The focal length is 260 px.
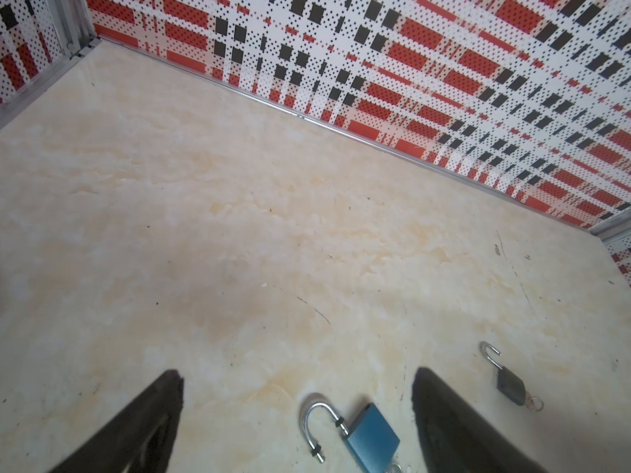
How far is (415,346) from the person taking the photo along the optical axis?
342mm

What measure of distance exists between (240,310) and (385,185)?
326 mm

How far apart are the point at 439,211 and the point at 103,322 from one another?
1.678 ft

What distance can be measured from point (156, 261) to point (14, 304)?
110 millimetres

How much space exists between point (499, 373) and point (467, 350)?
1.80 inches

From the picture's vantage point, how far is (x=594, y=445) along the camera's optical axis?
37.1 centimetres

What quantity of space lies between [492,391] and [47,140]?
1.995ft

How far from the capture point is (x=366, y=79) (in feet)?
1.617

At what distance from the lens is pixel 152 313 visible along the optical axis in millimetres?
245

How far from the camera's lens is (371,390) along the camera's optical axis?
0.293 m

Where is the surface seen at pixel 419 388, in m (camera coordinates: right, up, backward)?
(0.035, -0.048, -0.093)

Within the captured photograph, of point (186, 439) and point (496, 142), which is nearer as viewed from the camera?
point (186, 439)

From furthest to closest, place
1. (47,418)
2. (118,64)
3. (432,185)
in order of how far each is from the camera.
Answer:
(432,185) > (118,64) > (47,418)

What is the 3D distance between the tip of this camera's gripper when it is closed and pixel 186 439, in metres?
0.186

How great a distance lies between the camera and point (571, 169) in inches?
24.36

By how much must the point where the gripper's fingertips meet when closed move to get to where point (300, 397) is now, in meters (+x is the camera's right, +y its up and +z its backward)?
(-0.008, -0.097, -0.167)

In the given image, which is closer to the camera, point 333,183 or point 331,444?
point 331,444

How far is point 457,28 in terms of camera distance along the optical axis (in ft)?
1.402

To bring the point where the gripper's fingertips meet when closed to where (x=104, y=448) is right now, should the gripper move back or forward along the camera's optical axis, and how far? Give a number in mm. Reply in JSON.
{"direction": "back", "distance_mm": 37}

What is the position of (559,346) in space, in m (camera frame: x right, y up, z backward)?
(0.375, -0.159, -0.441)

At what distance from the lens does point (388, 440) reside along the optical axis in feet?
0.850

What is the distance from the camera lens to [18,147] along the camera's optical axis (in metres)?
0.270

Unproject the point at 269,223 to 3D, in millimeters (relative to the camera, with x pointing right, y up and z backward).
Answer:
(-62, 16, -348)

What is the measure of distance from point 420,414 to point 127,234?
0.992 ft

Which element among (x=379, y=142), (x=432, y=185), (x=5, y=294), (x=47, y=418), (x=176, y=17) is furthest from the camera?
(x=379, y=142)

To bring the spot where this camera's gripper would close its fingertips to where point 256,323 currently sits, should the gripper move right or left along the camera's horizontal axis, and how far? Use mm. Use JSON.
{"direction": "left", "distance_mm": 55}

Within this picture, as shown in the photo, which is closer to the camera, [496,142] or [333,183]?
[333,183]
